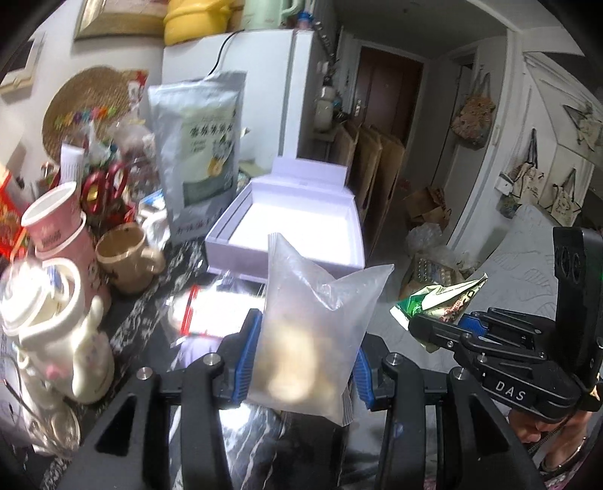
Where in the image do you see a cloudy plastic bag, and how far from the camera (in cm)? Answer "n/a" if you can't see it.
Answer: (317, 328), 9 centimetres
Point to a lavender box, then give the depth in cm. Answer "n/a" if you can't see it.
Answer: (241, 222), 43 centimetres
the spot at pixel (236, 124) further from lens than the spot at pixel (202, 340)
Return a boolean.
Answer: True
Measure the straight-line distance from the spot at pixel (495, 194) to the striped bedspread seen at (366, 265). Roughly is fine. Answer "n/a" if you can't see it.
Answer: n/a
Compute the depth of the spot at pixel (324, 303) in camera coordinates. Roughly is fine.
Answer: ~9 centimetres.
